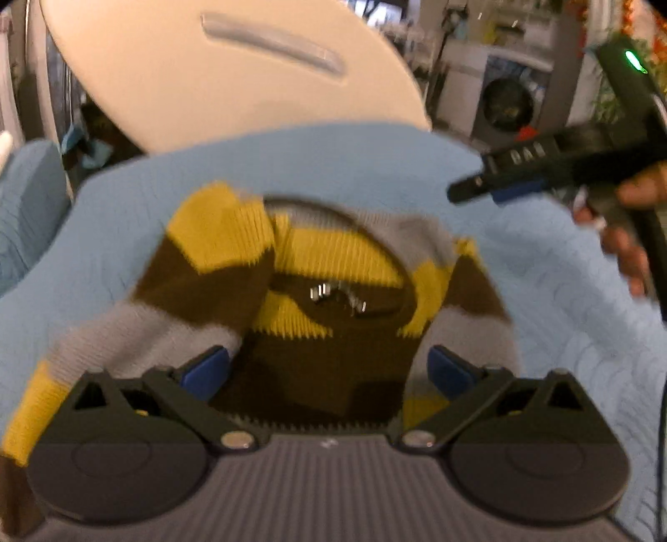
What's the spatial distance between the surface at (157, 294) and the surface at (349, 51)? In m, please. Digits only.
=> 0.745
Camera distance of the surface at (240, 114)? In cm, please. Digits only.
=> 62.4
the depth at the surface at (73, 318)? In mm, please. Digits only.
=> 198
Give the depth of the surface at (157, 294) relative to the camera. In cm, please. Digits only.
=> 19.4
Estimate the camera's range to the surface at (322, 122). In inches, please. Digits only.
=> 24.6
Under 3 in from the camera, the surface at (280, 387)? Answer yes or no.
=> no
